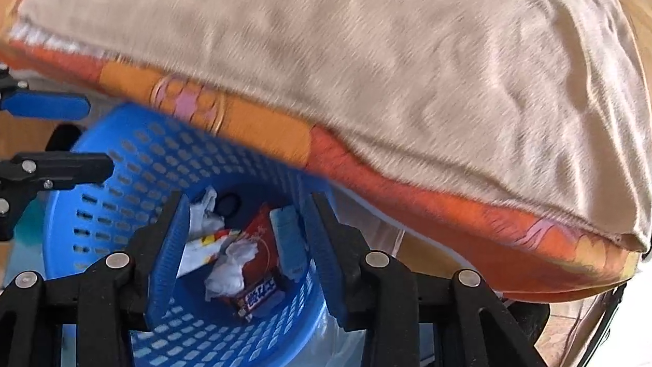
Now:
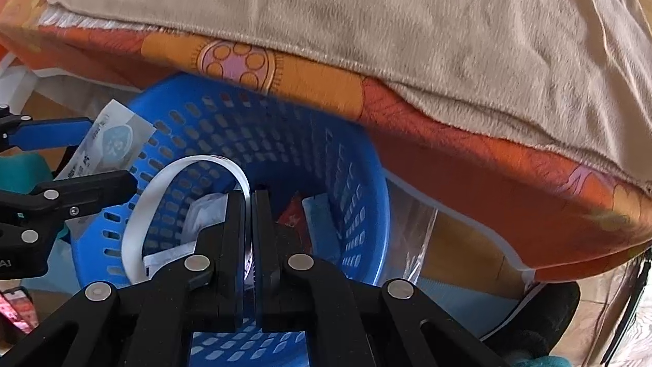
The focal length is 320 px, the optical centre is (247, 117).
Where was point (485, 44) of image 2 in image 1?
[452, 89]
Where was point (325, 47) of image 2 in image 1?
[276, 90]
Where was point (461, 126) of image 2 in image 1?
[411, 181]
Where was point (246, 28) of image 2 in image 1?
[200, 62]
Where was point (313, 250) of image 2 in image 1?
[279, 260]
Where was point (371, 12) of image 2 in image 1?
[329, 51]
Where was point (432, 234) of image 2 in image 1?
[400, 248]
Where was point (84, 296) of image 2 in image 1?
on the gripper
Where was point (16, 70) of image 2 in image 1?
out of view
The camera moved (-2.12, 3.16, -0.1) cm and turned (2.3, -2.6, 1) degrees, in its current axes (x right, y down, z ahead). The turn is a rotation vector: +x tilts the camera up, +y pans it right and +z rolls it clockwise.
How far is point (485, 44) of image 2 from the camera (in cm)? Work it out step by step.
Match in image 1: (452, 89)
Lens distortion: too large to triangulate
Depth by eye ≈ 14.8 cm
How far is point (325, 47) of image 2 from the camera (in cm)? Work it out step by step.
Match in image 1: (276, 90)
Lens distortion: small
Without the rotation = (276, 90) rotated by (-2.3, 2.6, -1) degrees = (290, 102)
Disparity in y = 102 − 47 = 55 px
Pixels from centre = 102 − 117 = -15 px
Depth = (focal length × move down − pixels from centre × move ahead) / disparity = (320 × 3.16 − (-15) × (-0.1)) / 55 = (1011.2 − 1.5) / 55 = 1009.7 / 55 = 18.4 cm
